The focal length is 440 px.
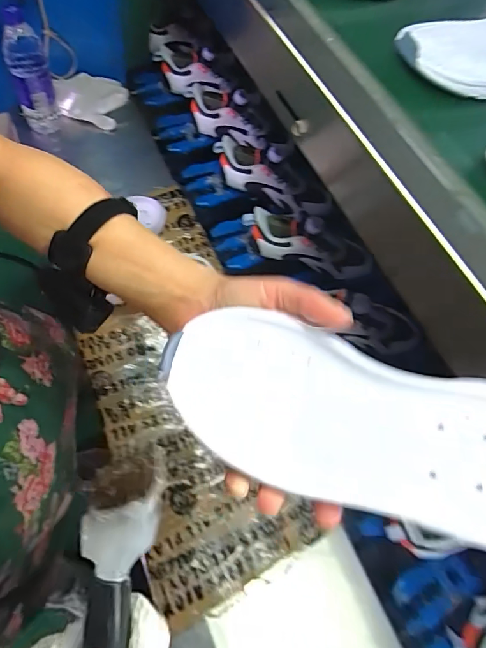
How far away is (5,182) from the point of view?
12.25 inches

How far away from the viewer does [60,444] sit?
46.0 cm

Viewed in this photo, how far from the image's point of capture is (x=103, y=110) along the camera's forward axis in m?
0.744

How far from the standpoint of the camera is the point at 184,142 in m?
0.807

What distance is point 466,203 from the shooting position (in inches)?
13.73

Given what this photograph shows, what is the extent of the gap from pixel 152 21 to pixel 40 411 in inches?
31.00

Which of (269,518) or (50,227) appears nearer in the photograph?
(50,227)

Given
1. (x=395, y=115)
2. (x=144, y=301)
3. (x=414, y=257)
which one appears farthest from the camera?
(x=414, y=257)

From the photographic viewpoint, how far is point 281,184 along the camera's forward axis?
2.418ft

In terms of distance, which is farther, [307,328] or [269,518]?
[269,518]

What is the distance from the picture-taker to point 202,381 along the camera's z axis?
0.872 feet

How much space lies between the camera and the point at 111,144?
2.534ft

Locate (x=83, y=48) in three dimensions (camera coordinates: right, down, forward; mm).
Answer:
(-330, -570, 792)

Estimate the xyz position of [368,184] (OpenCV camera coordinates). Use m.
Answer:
(0.203, -0.234, 0.694)

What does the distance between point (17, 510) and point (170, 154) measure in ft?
2.140

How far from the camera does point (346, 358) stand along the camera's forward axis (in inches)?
10.31

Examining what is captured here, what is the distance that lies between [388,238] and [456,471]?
0.537 metres

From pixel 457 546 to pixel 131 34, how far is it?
41.29 inches

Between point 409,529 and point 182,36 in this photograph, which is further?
point 182,36

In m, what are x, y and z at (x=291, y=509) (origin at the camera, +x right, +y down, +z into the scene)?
(0.057, 0.220, 0.607)

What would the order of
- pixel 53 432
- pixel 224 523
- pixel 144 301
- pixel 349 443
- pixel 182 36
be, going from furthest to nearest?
pixel 182 36, pixel 224 523, pixel 53 432, pixel 144 301, pixel 349 443

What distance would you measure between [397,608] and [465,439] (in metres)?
0.475

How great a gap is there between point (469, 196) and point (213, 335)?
239mm
